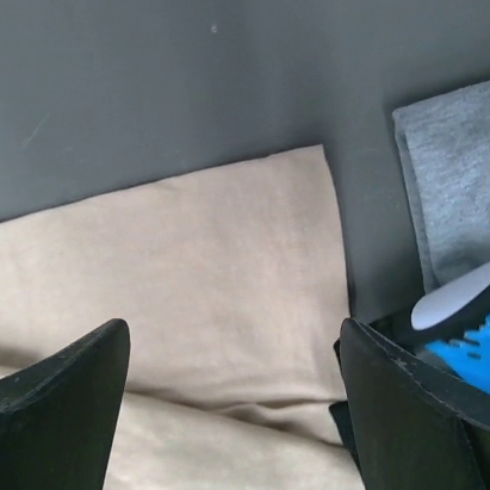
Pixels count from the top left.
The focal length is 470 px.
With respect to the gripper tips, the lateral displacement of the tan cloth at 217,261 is 1.0 centimeters to the left.
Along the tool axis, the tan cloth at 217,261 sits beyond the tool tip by 6.8 centimeters.
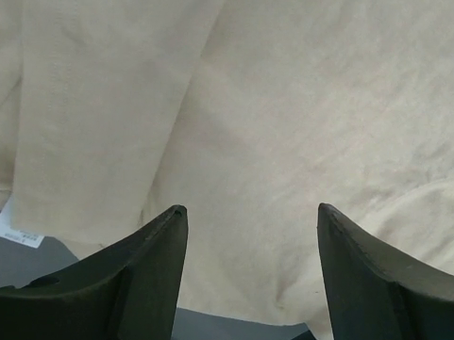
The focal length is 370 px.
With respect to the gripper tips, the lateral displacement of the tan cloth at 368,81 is 6.3 centimeters to the right.
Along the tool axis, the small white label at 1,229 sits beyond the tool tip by 3.9 centimeters.
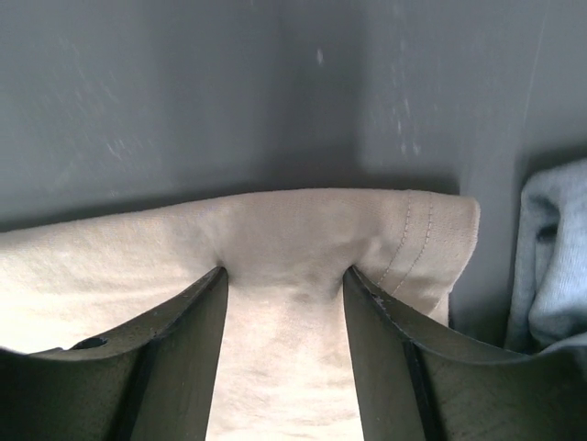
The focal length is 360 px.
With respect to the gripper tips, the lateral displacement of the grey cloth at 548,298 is 9.9 centimeters to the right.
